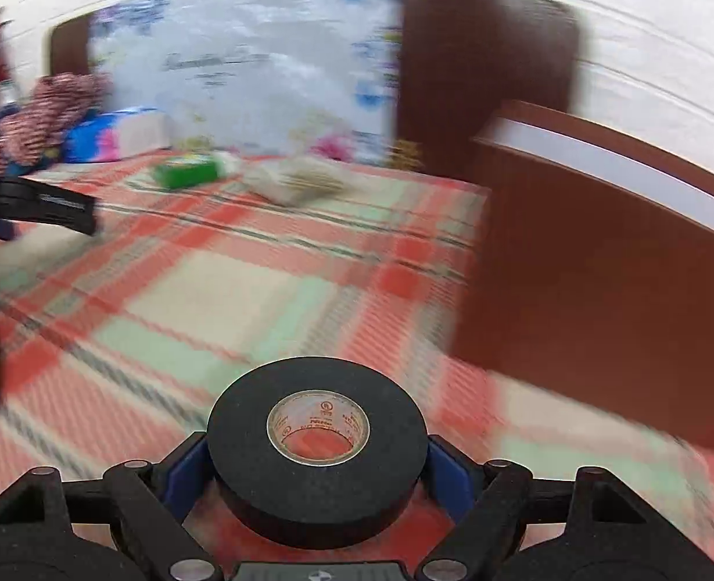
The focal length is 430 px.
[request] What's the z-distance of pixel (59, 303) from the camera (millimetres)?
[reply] 217
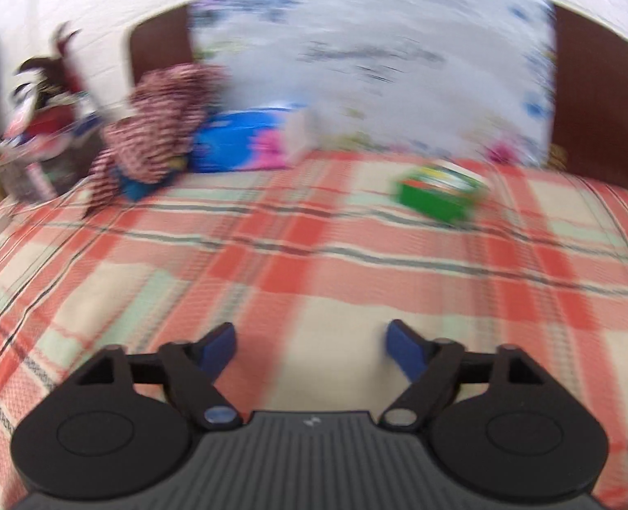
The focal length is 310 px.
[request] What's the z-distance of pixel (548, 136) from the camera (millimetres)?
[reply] 292
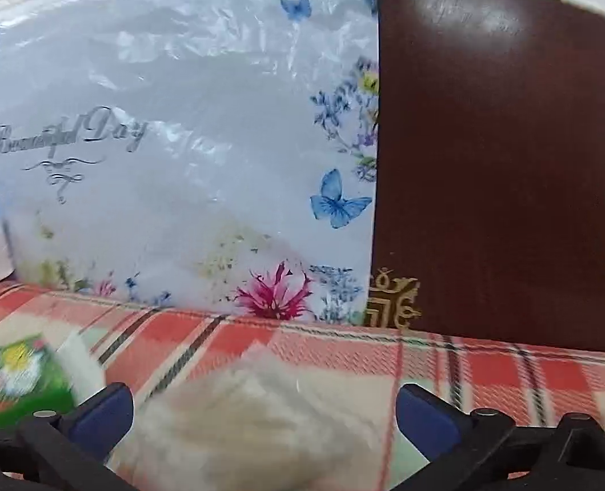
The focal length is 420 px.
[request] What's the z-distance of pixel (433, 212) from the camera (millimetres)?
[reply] 257
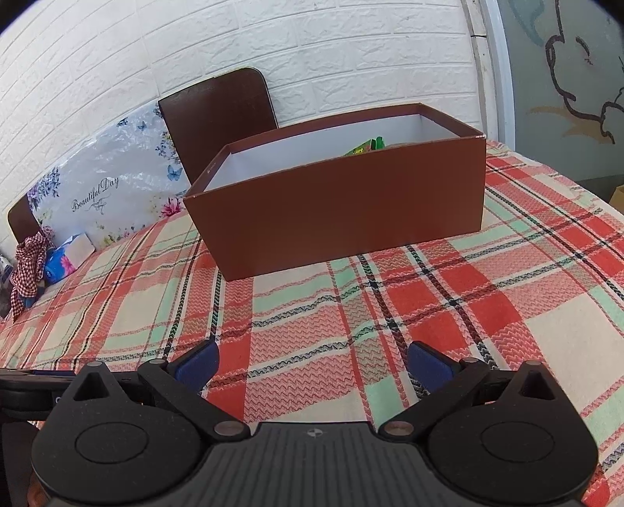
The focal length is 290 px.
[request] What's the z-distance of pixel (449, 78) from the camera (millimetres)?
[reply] 487
